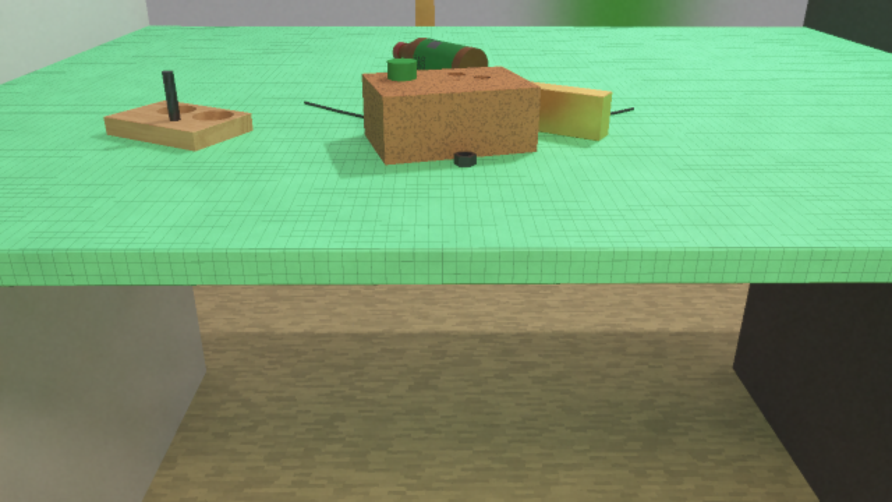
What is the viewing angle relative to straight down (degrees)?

65 degrees.

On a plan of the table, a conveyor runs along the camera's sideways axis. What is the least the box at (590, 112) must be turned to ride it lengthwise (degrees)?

31 degrees.

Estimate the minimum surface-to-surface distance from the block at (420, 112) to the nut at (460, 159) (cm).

0.7 cm.

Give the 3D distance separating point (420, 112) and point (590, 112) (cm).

19.4 cm.

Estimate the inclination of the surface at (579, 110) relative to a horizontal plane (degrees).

90 degrees.

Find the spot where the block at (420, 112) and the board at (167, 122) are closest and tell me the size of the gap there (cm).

12.5 cm.

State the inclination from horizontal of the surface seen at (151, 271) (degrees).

90 degrees.

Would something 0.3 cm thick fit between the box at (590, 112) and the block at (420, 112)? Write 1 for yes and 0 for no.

1

